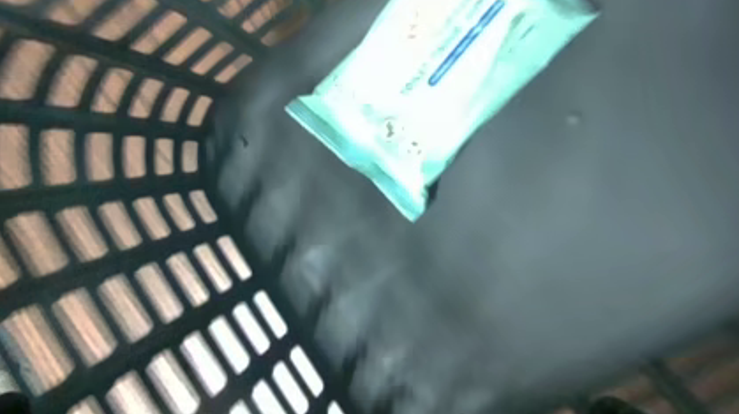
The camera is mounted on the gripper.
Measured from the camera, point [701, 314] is 282 mm away.
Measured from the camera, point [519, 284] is 298 mm away.
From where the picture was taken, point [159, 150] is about 270 mm away.
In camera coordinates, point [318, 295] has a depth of 314 mm.
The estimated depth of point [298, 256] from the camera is 315 mm.
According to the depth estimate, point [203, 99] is 288 mm from the camera.
